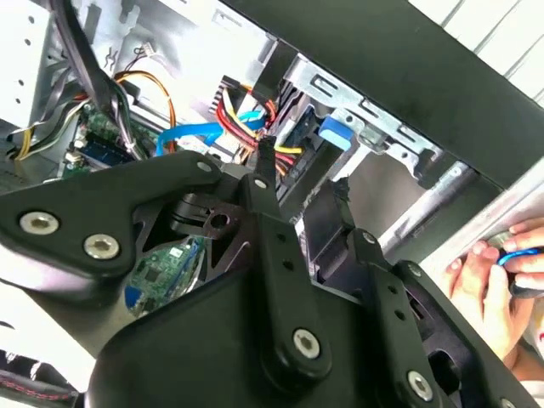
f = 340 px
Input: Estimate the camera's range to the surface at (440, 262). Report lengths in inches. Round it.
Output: 16 in or so.
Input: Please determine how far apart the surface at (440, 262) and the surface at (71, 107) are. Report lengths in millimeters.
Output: Somewhere around 437 mm.
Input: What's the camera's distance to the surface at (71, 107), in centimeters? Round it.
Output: The surface at (71, 107) sits about 30 cm away.
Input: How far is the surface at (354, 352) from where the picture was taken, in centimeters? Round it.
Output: The depth is 8 cm.
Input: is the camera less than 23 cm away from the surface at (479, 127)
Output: yes
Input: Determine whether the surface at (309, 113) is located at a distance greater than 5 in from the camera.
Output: yes
